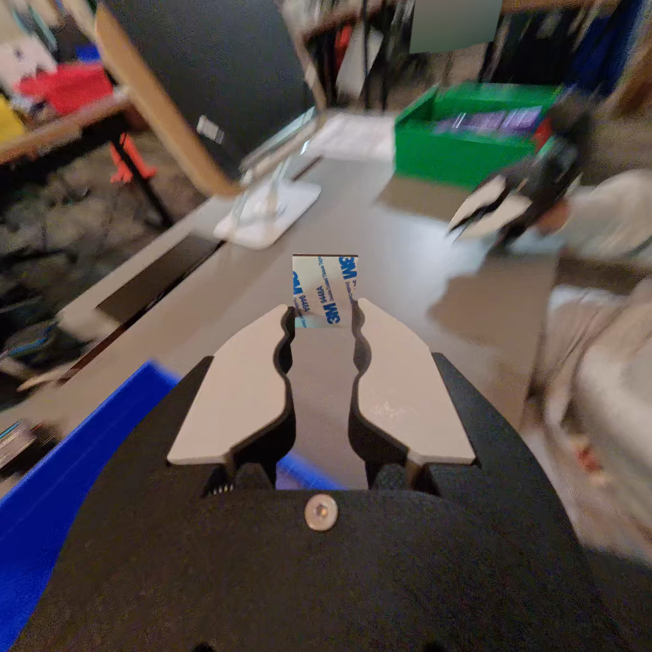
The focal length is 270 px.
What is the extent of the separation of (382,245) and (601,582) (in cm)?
47.6

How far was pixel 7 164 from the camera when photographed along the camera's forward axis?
3.801 feet

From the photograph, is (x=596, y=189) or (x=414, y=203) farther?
(x=414, y=203)

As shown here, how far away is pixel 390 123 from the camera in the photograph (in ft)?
2.71

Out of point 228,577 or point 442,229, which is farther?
point 442,229

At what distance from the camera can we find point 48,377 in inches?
16.67

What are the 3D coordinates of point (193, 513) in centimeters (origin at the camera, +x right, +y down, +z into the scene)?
(-2.4, 3.4, 5.0)

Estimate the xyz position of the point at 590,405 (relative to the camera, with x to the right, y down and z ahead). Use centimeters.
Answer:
(33.4, 10.1, 34.5)

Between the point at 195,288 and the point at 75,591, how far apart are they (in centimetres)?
52.4

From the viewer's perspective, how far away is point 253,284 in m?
0.50

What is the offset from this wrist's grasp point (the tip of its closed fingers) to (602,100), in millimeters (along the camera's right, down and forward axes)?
(1601, -1298, 1438)

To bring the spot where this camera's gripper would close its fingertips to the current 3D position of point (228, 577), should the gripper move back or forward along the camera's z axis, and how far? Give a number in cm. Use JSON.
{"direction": "back", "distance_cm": 10.2}

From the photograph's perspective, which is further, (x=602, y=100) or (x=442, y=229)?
(x=602, y=100)

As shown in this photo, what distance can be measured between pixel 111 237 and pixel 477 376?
8.593ft

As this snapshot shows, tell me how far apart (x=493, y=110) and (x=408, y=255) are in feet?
1.45

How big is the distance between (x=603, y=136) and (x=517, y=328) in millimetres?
2674

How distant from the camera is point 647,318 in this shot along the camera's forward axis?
36.2 centimetres

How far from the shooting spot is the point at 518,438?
67mm

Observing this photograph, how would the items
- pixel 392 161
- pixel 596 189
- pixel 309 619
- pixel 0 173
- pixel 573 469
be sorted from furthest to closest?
pixel 0 173, pixel 392 161, pixel 596 189, pixel 573 469, pixel 309 619

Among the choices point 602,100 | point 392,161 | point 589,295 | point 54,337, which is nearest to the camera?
point 54,337

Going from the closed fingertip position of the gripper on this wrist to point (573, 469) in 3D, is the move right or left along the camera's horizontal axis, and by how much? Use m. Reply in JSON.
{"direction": "right", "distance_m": 0.308}

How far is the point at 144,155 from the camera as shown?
3035mm

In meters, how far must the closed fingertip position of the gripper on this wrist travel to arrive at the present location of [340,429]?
0.23

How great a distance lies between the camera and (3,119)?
111.5cm

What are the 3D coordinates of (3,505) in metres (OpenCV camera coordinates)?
(-0.275, 0.153, 0.233)

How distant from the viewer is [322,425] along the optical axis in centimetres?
33.3

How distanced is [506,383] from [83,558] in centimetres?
38.8
